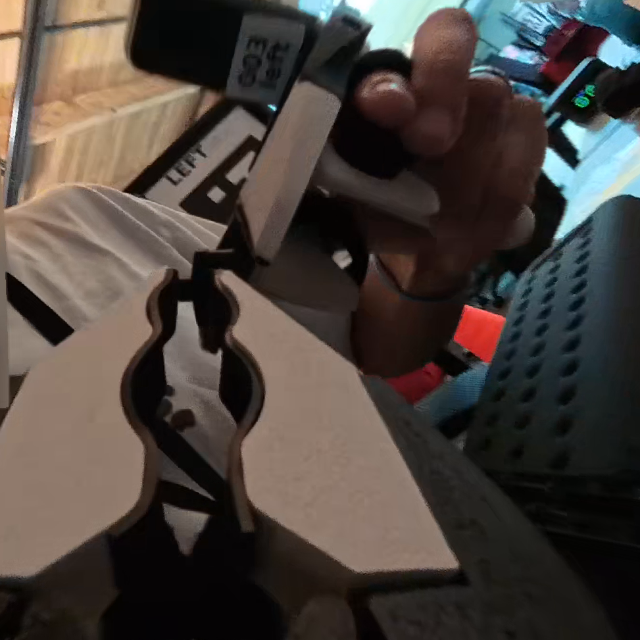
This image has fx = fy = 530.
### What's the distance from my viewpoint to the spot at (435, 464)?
3 inches.

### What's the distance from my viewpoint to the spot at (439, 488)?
3 inches.

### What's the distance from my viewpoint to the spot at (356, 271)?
10 inches.

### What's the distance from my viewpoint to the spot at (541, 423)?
10 inches.

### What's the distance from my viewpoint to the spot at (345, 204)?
9 inches.

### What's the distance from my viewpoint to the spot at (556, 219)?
33 inches.

